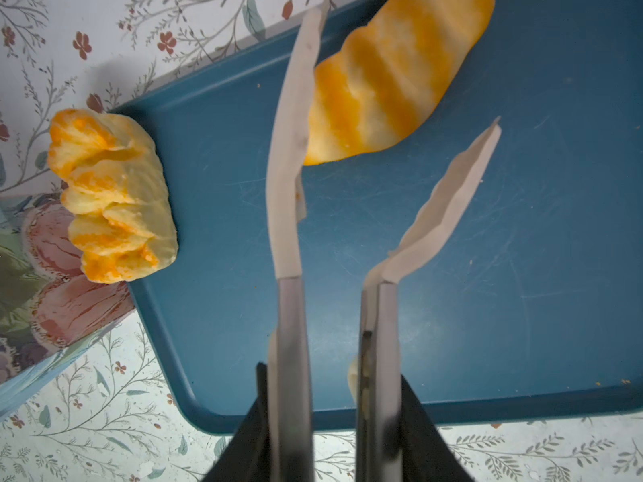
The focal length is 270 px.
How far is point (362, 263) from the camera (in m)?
0.193
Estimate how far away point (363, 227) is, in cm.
18.7
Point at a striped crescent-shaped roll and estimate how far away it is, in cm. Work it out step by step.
Location: (389, 83)
Edges: (351, 33), (431, 114)
Size in pixels = √((431 - 351)² + (114 - 33)²) = 114 px
Real size ≈ 5.8 cm
Depth = focal length · real size / size in pixels = 270 · 5.8 / 114 = 13.7 cm
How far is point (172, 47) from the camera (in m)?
0.193
